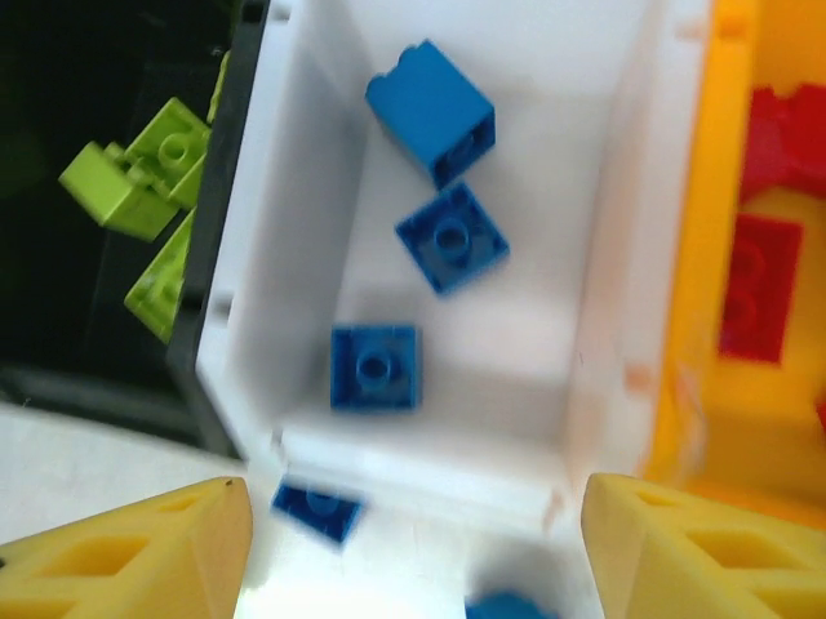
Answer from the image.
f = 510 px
Starting at the blue brick at pixel <429, 106> in the picture, which direction, left or right, leads horizontally to the lime green plastic brick at pixel <152, 297>? Answer in JSON. -> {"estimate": "left"}
If the photo were cut along a vertical line running between the lime green plastic brick at pixel <152, 297> and the blue brick at pixel <429, 106>, which piece would hold the lime green plastic brick at pixel <152, 297>, the left or right one? Answer in JSON. -> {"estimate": "left"}
Suppose the arm on whichever side of the frame is closer handles the white container at pixel <589, 80>. Is that the left-side arm? Answer in JSON. -> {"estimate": "no"}
